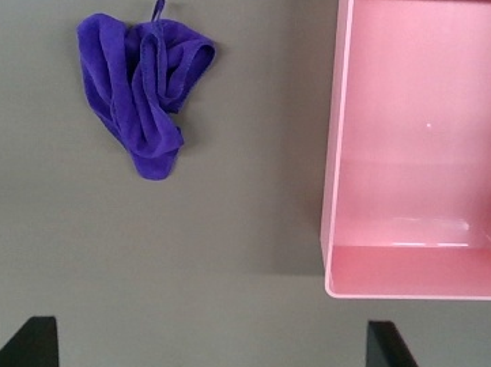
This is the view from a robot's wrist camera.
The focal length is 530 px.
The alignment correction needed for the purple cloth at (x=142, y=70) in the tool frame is 10 centimetres to the left and 9 centimetres up.
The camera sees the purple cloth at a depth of 53 centimetres.
